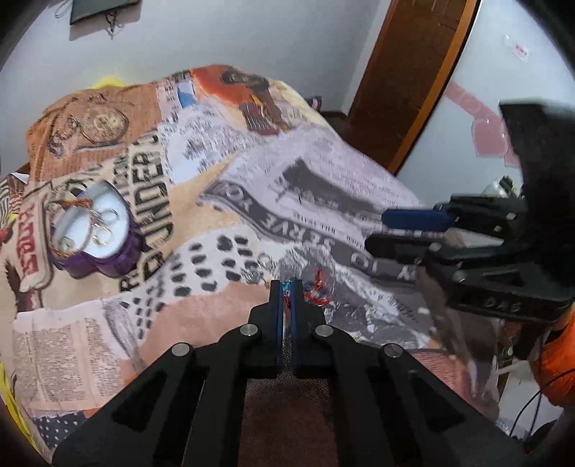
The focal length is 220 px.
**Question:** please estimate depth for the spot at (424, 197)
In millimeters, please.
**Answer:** The depth is 1085 mm.

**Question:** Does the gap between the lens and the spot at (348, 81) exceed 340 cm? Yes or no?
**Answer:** No.

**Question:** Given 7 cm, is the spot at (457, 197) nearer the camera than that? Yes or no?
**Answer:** No.

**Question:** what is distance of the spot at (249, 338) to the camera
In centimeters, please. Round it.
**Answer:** Looks like 8 cm.

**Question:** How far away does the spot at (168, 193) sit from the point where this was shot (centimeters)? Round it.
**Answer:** I'd say 22 cm.

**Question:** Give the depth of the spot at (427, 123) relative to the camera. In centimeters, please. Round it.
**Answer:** Roughly 92 cm from the viewpoint.

